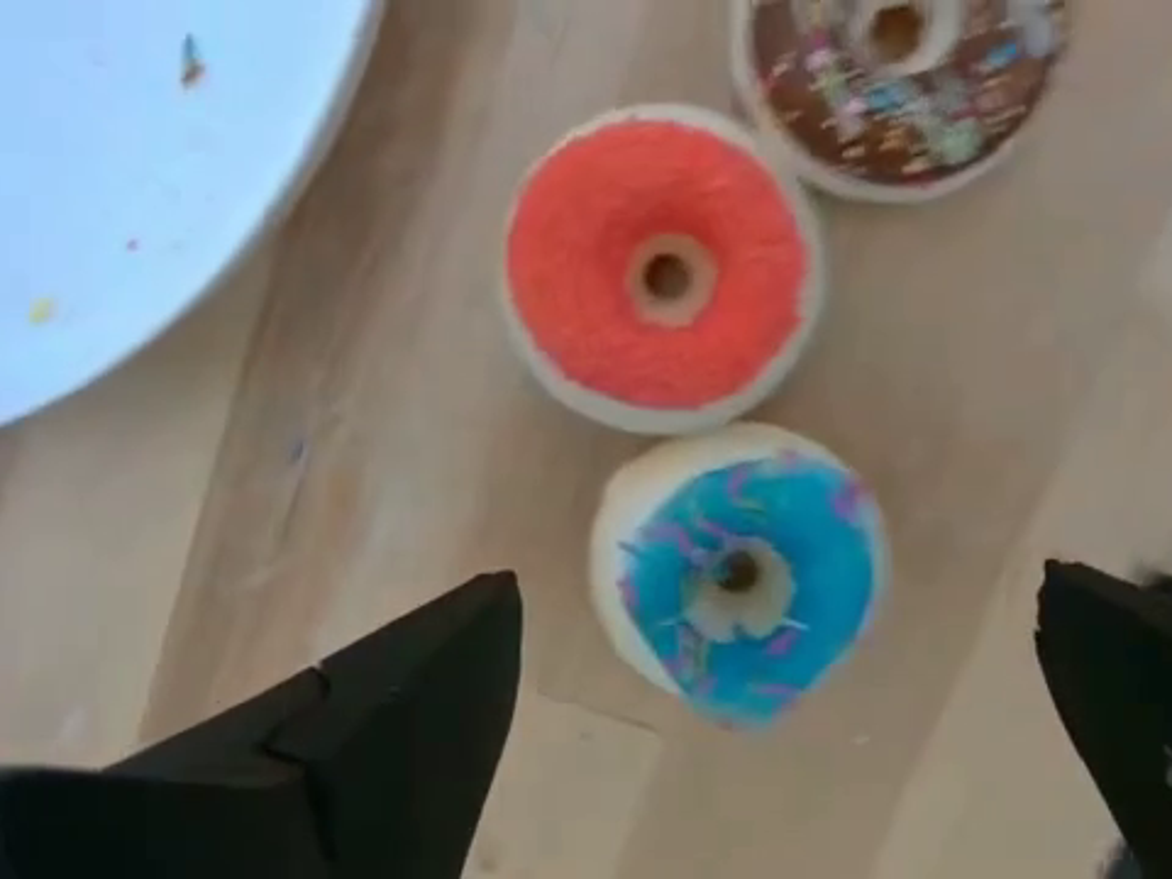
With the photo rotated by one half turn, is the tiny red donut at pixel (648,181) to the right or left of the tiny brown donut at pixel (892,125)?
[A] left
[B] right
[B] right
Suppose the image is mirrored so that its left and right trade places. Is the tiny brown donut at pixel (892,125) then on the left or right side?
[A] left
[B] right
[A] left
